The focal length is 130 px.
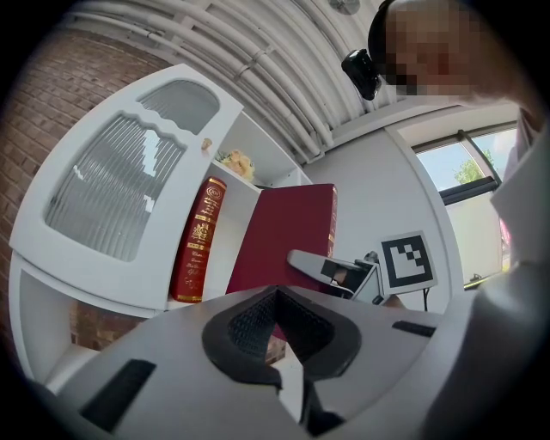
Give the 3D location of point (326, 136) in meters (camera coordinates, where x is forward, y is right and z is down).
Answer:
(1.004, 0.469, -0.758)

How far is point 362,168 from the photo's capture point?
1.04m

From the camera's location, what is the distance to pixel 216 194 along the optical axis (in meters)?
0.28

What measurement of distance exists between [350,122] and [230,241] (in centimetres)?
167.1

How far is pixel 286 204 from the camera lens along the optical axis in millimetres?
243

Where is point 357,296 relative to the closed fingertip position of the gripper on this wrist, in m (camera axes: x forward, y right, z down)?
(0.002, 0.079, 0.028)

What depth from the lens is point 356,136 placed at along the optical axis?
110.6cm

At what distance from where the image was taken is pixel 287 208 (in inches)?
9.43

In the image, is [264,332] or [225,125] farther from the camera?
[225,125]

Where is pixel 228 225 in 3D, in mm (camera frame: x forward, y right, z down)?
(524, -195, 23)

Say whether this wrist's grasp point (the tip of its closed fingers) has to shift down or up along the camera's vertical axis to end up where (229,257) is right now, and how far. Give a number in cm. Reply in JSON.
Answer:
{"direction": "down", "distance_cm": 9.8}

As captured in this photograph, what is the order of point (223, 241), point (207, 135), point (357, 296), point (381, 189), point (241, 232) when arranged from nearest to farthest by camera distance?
point (357, 296) → point (207, 135) → point (223, 241) → point (241, 232) → point (381, 189)

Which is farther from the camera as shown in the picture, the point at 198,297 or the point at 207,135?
the point at 207,135

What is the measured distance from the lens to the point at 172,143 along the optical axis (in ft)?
0.67

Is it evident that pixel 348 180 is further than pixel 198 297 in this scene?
Yes

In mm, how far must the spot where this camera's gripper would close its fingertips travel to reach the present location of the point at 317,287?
81

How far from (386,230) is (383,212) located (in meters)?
0.14

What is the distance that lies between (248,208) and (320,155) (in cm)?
110.8

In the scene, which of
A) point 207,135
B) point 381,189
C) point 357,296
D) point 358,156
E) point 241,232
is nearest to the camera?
point 357,296

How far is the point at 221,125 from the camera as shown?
12.02 inches

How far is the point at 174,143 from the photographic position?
8.11 inches

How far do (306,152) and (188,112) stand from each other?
1.21 m

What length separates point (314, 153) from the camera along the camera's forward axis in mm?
1173

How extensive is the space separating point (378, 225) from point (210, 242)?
1.08 metres

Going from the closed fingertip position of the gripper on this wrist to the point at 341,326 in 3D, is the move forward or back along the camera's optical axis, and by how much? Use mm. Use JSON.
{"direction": "back", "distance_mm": 61}

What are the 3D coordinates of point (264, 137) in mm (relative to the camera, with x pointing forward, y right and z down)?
(514, -47, -367)

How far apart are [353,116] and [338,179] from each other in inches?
30.97
